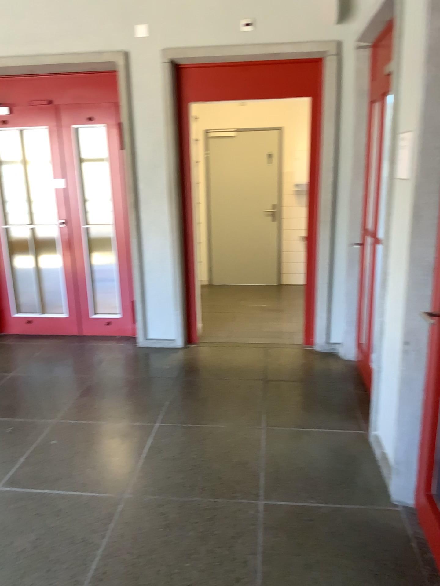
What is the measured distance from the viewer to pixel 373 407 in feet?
9.05

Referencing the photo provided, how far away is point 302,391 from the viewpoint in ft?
11.4

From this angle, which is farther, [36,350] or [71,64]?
[36,350]

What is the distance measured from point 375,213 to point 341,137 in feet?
3.34

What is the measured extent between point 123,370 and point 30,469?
4.31 feet

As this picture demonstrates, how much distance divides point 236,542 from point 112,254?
118 inches

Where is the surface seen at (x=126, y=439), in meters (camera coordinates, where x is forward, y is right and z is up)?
(2.90, -0.55, -0.91)

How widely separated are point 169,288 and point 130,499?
2.14m

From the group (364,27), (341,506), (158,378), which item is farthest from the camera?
(158,378)

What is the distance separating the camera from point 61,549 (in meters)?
2.08

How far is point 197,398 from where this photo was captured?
11.2ft

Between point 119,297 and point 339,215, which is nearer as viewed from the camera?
point 339,215

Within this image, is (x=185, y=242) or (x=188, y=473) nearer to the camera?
(x=188, y=473)

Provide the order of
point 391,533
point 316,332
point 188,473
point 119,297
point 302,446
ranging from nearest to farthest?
point 391,533
point 188,473
point 302,446
point 316,332
point 119,297

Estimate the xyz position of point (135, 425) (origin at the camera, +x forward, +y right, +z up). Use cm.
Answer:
(305, -53, -87)

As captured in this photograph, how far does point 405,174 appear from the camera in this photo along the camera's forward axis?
1.98 meters

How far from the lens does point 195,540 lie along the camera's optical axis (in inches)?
83.0

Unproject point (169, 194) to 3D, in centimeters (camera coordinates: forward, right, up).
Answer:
(406, -41, 77)

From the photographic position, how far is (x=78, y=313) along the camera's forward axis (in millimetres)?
4680

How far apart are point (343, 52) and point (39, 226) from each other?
300 centimetres

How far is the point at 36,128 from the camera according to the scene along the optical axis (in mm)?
4301

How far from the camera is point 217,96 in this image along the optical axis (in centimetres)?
391

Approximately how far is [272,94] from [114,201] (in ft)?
5.35
